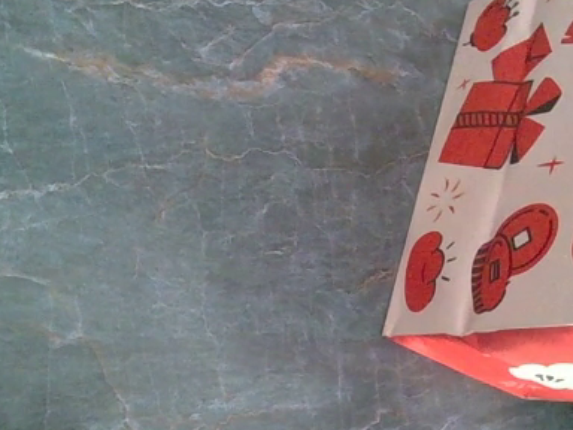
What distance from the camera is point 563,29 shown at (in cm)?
26.6

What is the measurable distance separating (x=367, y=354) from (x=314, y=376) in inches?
1.23

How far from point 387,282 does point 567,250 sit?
0.098 metres

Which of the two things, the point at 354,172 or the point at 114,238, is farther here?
the point at 354,172

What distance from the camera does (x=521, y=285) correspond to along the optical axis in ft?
0.716

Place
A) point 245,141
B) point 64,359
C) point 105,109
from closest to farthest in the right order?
point 64,359 → point 105,109 → point 245,141

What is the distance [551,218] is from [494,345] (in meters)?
0.057

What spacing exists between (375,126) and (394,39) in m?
0.053

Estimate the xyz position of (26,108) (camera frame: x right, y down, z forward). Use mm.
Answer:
(-91, -37, 222)

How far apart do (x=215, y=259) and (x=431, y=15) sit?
0.636ft

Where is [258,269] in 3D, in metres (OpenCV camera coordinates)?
(-0.011, 0.024, 0.253)

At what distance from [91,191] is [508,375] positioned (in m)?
0.204

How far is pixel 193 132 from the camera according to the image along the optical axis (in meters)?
0.251

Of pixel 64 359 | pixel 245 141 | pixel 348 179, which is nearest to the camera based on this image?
pixel 64 359

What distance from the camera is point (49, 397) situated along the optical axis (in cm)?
20.6

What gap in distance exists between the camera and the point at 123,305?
0.224 m

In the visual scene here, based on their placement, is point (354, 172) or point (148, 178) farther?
point (354, 172)

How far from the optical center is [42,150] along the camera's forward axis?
22.1 centimetres

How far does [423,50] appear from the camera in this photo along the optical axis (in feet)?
1.072

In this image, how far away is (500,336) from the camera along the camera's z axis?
221 millimetres

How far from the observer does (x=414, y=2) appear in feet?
1.082

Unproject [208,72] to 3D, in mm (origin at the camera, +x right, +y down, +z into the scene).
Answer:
(-32, -60, 260)

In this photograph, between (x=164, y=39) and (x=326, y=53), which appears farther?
(x=326, y=53)
